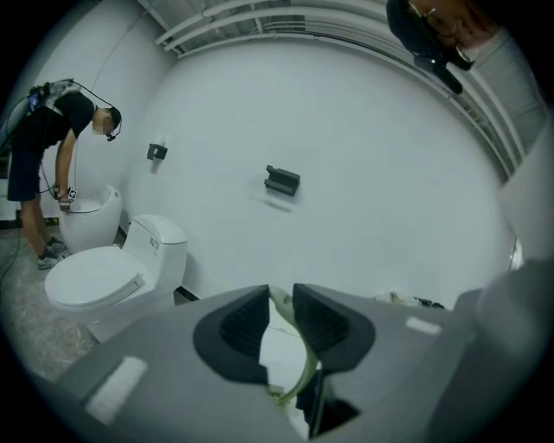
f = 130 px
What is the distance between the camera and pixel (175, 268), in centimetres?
56.4 centimetres.

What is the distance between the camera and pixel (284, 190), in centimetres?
63.5 centimetres.

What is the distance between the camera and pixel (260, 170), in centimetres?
71.2 centimetres.

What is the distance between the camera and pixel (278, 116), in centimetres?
68.1 centimetres.

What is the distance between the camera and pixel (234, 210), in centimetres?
74.4 centimetres.

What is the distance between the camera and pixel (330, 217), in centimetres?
66.2 centimetres.

